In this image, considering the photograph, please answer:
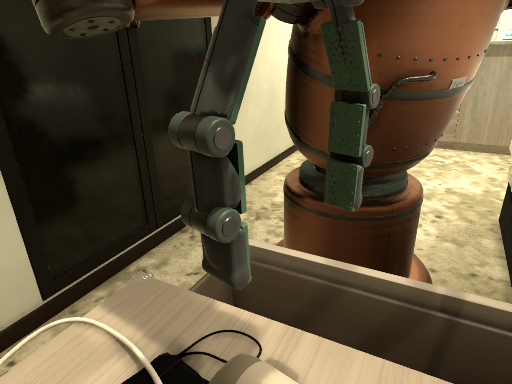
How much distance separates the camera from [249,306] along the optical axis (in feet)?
2.27

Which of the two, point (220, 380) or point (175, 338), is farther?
point (175, 338)

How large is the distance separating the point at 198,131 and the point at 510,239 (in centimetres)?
165.1

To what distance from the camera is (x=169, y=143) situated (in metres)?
1.59

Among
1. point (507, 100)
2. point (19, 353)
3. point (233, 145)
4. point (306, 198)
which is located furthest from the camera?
point (507, 100)

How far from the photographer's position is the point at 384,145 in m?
0.75

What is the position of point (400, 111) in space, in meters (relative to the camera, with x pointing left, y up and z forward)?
(-0.282, 0.157, 0.695)

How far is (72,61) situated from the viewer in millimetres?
1132

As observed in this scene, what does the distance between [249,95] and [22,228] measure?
143.8 cm

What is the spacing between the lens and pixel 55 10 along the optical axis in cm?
36.1

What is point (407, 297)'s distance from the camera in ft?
1.77

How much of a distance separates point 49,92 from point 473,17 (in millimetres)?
1107

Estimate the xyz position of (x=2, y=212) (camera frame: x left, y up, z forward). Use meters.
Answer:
(0.722, -0.058, 1.014)

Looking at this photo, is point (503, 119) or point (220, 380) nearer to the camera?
point (220, 380)

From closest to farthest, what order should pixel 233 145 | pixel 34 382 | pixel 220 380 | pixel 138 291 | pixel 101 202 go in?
pixel 233 145, pixel 220 380, pixel 34 382, pixel 138 291, pixel 101 202

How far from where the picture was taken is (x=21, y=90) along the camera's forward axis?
3.319 feet

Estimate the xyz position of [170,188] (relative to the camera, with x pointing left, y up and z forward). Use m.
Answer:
(0.396, 0.016, 1.647)

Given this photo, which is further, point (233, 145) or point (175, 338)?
point (175, 338)

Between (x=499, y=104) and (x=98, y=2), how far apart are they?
295.8cm

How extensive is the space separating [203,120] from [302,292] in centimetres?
52.8

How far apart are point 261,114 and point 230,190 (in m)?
2.22

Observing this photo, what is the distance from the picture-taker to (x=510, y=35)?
102.53 inches

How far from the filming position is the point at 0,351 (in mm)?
1058
